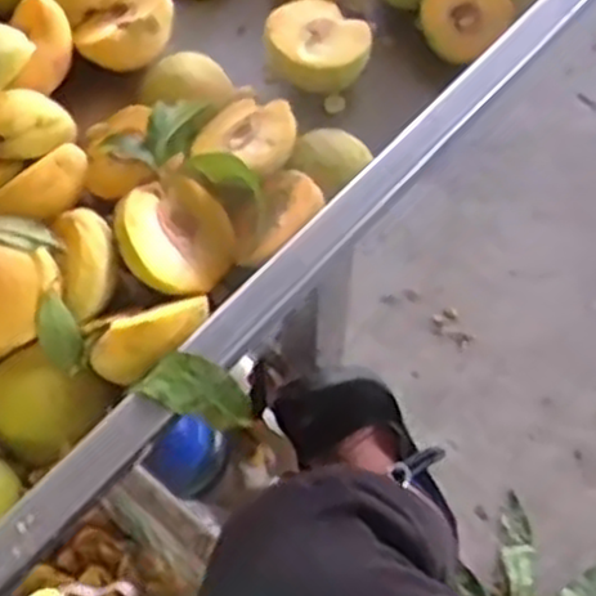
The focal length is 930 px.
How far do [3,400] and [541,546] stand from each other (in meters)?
0.57

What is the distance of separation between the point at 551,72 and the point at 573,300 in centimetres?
31.4

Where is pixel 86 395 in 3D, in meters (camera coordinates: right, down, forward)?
(-0.103, 0.047, 0.460)

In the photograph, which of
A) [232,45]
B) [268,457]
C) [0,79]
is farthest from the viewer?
[268,457]

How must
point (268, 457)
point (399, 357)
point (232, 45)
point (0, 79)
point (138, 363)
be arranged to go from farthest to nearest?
point (399, 357) → point (268, 457) → point (232, 45) → point (0, 79) → point (138, 363)

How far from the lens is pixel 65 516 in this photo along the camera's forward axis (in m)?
0.41

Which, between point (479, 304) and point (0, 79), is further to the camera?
point (479, 304)

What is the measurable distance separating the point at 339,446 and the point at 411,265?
11.60 inches

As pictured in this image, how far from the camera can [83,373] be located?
459 mm

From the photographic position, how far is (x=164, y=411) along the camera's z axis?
1.416 feet

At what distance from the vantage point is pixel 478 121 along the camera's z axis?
1.06m

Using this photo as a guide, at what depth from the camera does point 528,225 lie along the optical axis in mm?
1028

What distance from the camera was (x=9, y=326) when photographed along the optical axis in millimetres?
445

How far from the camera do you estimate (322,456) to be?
0.76 meters

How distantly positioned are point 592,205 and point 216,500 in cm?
55.6

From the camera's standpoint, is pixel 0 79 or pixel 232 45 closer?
pixel 0 79

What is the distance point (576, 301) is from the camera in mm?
1005

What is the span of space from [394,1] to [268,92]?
4.22 inches

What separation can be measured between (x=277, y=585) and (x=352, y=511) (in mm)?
57

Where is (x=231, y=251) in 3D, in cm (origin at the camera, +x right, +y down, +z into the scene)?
(-3.6, -2.5, 50.4)

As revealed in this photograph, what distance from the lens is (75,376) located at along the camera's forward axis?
18.03 inches

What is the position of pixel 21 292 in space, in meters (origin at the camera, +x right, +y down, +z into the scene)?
(-0.131, -0.003, 0.442)
